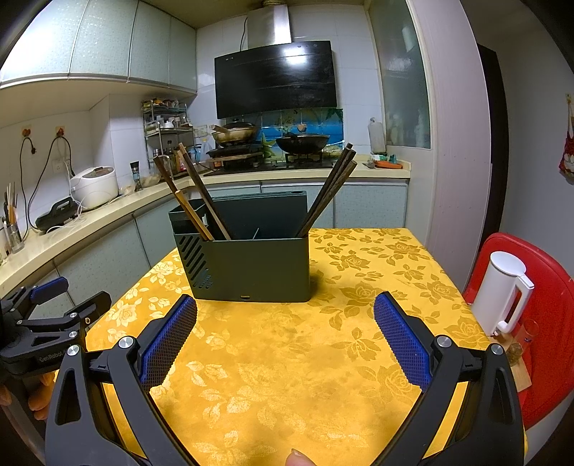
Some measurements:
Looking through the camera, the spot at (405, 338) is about 68 mm away.
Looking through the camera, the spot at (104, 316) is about 301 mm away.
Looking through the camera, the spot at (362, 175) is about 984 mm away.
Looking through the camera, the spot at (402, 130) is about 986 mm away.
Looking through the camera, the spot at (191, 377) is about 214 mm away.
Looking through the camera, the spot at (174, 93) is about 1221 mm away.
